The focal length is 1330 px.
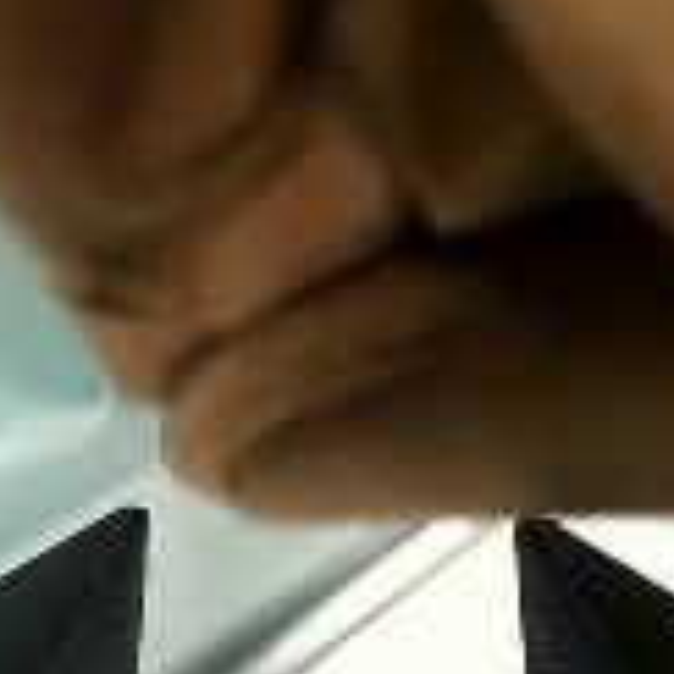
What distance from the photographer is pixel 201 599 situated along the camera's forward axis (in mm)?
271

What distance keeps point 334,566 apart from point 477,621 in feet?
0.192

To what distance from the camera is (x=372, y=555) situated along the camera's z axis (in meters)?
0.300

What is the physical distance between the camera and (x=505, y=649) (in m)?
0.345

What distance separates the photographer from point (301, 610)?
0.292 m

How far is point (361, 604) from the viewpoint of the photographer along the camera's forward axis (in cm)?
30.4

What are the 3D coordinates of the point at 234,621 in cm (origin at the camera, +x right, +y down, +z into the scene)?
(-2.2, 6.0, 28.0)

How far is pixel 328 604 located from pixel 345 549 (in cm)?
1.4

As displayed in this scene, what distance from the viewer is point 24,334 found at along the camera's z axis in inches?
8.79

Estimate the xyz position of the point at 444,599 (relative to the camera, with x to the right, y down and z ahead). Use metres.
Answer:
(0.026, 0.064, 0.322)

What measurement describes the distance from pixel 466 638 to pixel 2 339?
162mm

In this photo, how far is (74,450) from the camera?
238 mm

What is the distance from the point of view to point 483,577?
0.329m

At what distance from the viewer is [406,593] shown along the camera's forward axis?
0.312 m

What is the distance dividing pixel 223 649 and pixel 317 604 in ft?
0.082

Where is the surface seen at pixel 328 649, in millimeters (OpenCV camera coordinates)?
(-2, 71, 302)
